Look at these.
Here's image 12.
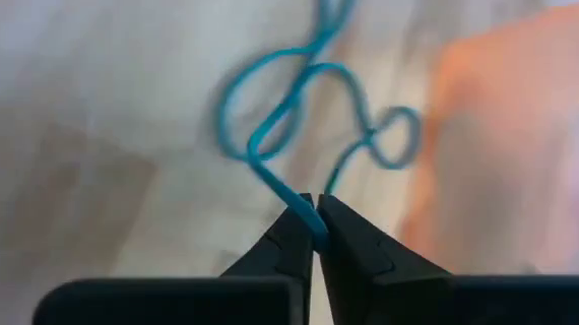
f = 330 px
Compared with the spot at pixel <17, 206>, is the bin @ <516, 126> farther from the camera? yes
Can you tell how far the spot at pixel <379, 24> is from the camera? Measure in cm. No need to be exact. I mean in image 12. 15
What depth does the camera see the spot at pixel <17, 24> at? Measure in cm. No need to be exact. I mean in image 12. 7
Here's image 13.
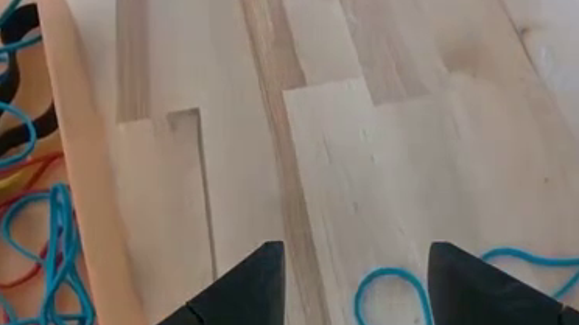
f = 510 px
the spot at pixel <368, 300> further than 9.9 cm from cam yes
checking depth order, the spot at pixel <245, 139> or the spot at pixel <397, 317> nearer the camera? spot at pixel <397, 317>
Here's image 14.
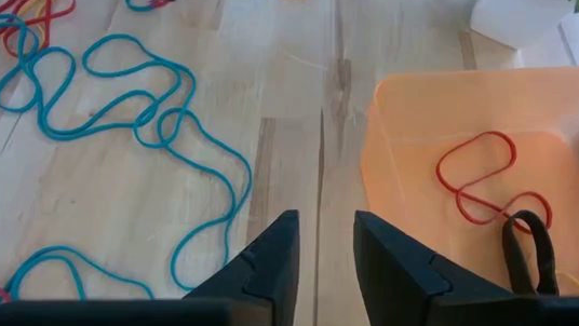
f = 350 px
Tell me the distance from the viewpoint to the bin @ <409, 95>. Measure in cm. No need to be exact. 21
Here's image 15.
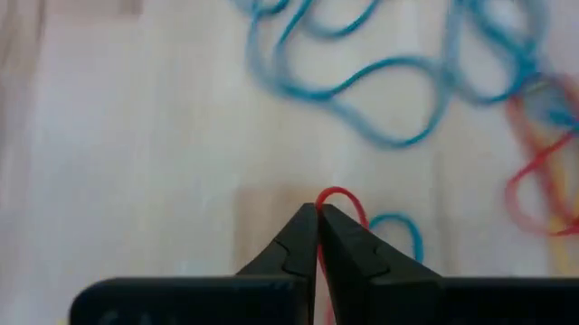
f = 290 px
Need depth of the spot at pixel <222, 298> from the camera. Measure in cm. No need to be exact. 3
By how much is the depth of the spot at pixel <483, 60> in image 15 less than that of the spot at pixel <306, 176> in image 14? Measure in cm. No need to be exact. 10
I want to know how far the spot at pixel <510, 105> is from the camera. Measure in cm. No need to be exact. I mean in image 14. 24
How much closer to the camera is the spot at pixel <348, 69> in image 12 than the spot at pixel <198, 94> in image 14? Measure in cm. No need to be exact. 12
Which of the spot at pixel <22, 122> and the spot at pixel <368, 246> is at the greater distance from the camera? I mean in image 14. spot at pixel <22, 122>
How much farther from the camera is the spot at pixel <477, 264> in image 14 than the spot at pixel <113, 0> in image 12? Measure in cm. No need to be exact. 14
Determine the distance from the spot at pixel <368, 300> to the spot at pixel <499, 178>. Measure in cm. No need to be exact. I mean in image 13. 8
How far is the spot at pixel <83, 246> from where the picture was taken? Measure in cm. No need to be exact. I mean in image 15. 12
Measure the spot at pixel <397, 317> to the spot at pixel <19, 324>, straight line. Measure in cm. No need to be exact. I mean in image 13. 15
